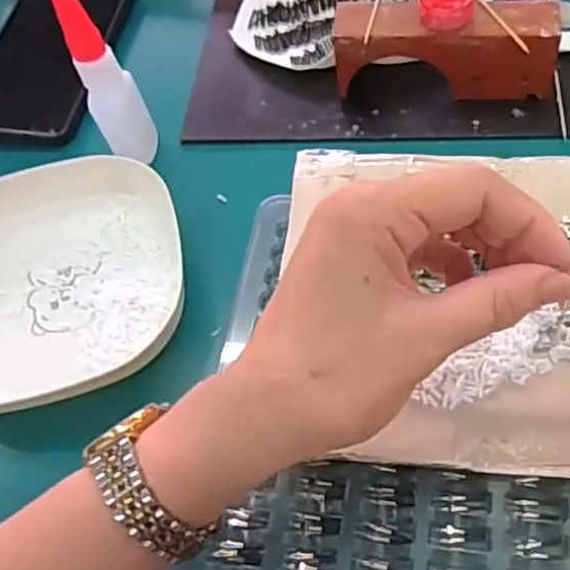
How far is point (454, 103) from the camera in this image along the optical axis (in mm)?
405

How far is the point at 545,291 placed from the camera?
214 millimetres

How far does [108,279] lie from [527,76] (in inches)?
10.77

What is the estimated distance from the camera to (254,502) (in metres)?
0.294

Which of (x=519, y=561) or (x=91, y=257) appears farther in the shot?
(x=91, y=257)

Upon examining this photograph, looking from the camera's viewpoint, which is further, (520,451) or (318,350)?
(520,451)

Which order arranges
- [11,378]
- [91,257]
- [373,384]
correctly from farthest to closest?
[91,257]
[11,378]
[373,384]

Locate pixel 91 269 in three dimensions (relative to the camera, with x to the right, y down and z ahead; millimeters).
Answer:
(-106, -9, 383)

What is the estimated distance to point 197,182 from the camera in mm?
404

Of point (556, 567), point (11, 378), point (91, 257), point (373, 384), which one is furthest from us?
point (91, 257)

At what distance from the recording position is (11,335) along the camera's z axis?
36.7 cm

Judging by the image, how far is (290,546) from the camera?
28.1 centimetres

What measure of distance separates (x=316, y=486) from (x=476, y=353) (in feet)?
0.309

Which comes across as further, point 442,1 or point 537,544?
point 442,1

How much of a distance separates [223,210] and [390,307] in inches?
8.13

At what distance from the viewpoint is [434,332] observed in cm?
20.8

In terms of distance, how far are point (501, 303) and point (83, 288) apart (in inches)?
9.69

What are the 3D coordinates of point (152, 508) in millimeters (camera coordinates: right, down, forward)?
(-40, 70, 211)

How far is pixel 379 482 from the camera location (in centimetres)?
28.7

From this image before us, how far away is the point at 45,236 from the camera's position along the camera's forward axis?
1.292 ft

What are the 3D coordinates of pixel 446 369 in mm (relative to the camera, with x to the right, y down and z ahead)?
(74, 38, 292)

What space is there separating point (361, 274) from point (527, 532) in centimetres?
14.8

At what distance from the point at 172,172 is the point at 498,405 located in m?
0.240
